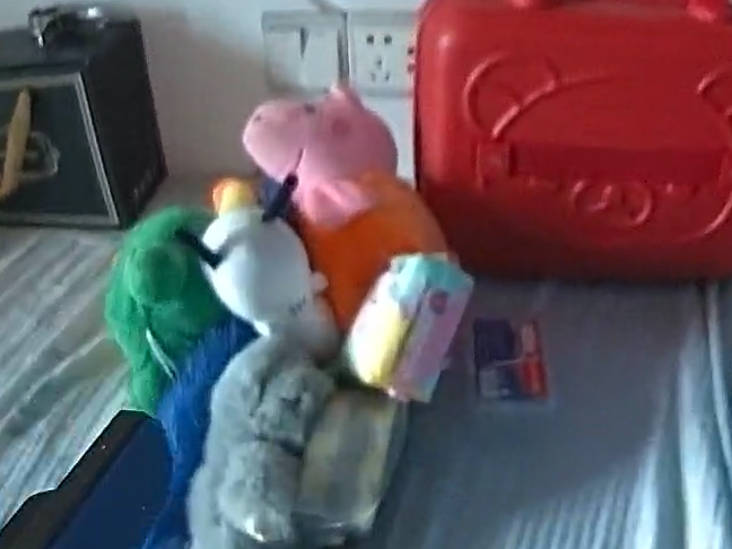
Would the small card pack be narrow enough for fingers opened to 0.8 in? (yes/no)
Answer:
No
camera frame: the location of the small card pack seen at column 513, row 358 relative to the grey plush seen at column 259, row 493, as left/right, up/down, forward/back distances? In inches, please. No need to be exact.
Answer:
Right: 6 in, up: 2 in, forward: 5 in
